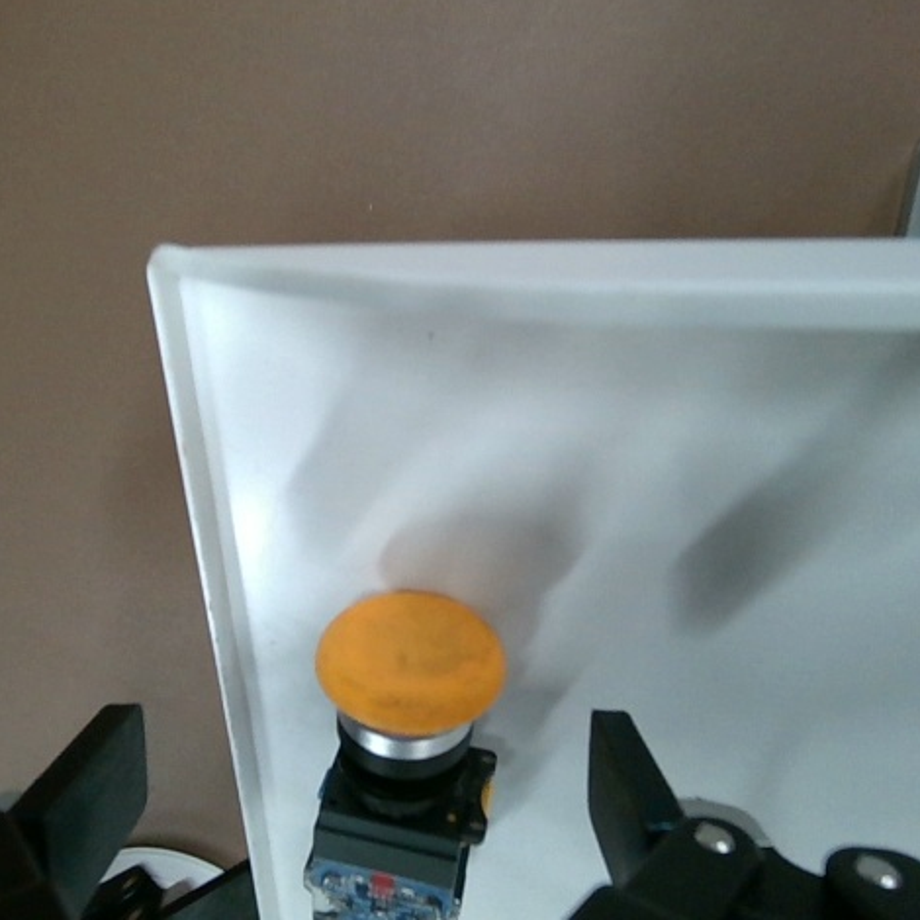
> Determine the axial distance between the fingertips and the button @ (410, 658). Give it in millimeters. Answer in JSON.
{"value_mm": 7}
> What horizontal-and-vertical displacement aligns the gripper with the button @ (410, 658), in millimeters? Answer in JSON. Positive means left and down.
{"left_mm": -8, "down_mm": -13}
